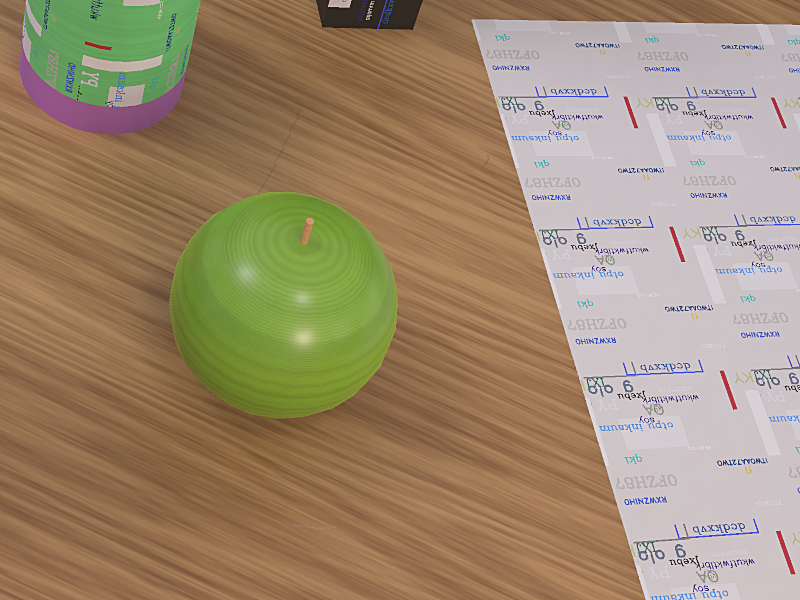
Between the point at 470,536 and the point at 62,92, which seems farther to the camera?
the point at 62,92

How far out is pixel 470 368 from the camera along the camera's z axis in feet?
2.139

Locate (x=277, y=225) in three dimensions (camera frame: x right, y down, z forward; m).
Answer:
(-0.038, -0.023, 0.583)

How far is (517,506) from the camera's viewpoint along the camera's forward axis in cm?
62.3

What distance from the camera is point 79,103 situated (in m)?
0.664

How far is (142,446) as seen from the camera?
1.979ft

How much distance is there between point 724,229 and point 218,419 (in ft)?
0.726

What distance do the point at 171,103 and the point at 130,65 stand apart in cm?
3.9

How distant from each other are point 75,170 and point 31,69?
40 millimetres

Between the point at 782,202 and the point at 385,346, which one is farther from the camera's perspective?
the point at 782,202

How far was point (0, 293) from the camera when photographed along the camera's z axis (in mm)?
625

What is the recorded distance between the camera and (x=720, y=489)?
64.6 cm

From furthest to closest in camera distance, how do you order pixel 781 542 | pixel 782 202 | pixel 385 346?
pixel 782 202 → pixel 781 542 → pixel 385 346

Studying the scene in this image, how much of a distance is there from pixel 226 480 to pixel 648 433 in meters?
0.151

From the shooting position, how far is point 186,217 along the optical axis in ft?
2.173

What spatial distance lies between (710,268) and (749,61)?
11.8 cm

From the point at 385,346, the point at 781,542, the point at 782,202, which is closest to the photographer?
the point at 385,346

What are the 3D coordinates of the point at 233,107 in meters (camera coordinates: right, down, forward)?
(-0.062, -0.072, 0.698)

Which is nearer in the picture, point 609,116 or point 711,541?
point 711,541

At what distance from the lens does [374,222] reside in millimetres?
681

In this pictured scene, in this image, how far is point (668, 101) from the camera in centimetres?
75.4

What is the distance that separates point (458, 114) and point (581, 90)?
56 millimetres

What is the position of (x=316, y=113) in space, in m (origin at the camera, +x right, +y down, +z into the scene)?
(-0.031, -0.070, 0.706)
